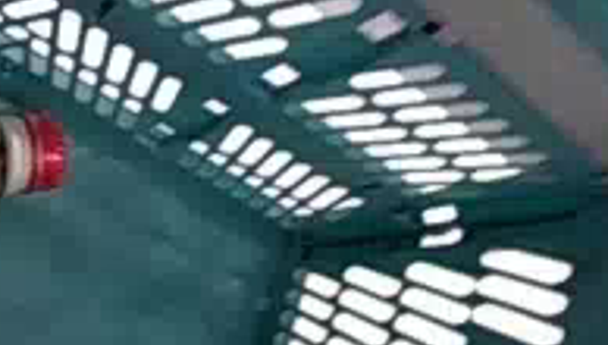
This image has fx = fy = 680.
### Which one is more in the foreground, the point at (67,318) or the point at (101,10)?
The point at (101,10).

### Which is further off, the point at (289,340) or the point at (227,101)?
The point at (289,340).

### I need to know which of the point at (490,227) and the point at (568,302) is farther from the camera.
The point at (490,227).

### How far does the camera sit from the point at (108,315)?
353 mm.

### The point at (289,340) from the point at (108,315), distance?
108 mm.

